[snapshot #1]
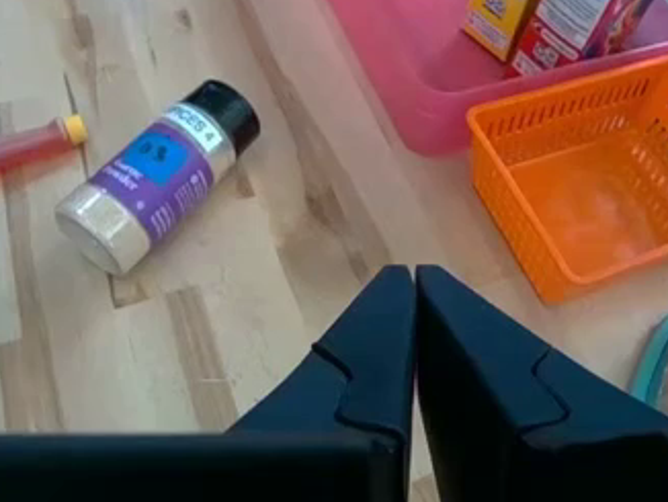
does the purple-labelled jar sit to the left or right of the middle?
left
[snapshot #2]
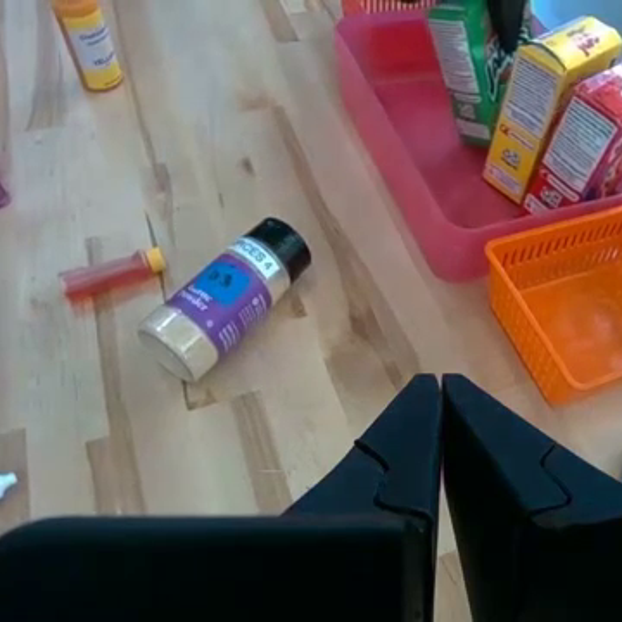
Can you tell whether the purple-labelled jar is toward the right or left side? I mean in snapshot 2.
left
